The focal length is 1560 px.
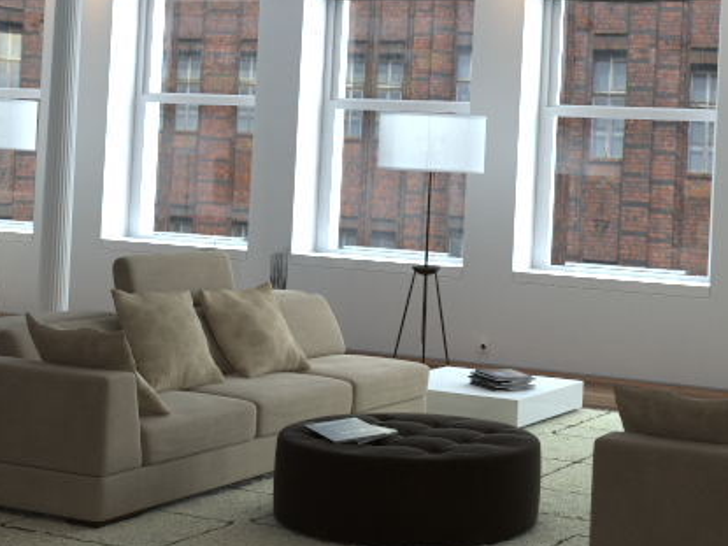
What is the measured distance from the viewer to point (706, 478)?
4835 millimetres

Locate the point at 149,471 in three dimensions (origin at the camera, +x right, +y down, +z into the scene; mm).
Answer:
(-818, 760, 6300)

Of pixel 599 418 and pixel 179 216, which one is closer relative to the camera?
pixel 599 418

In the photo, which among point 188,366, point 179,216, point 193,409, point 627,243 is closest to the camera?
point 193,409

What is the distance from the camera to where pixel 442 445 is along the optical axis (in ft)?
20.0

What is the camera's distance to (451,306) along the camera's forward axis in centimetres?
1116

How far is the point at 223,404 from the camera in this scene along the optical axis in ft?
22.2

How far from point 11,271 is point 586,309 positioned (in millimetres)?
5093

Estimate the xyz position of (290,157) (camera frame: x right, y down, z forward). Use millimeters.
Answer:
(-549, -873, 11807)

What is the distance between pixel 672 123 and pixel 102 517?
19.0ft

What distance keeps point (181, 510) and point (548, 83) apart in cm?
557

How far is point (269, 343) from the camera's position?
24.8 ft

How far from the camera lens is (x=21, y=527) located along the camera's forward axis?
6.07 m

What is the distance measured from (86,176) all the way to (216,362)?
5634 mm

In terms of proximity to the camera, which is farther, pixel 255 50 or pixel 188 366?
pixel 255 50

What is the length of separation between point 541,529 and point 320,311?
252 centimetres

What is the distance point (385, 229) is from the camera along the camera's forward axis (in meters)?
11.8

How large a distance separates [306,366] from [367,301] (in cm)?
377

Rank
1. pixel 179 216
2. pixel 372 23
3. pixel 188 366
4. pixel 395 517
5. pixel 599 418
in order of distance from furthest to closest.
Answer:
pixel 179 216
pixel 372 23
pixel 599 418
pixel 188 366
pixel 395 517

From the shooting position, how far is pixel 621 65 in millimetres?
10800

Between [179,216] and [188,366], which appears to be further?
[179,216]

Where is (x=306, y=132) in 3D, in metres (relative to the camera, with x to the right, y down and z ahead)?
(-0.44, -1.06, 11.86)

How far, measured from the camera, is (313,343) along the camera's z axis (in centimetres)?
822
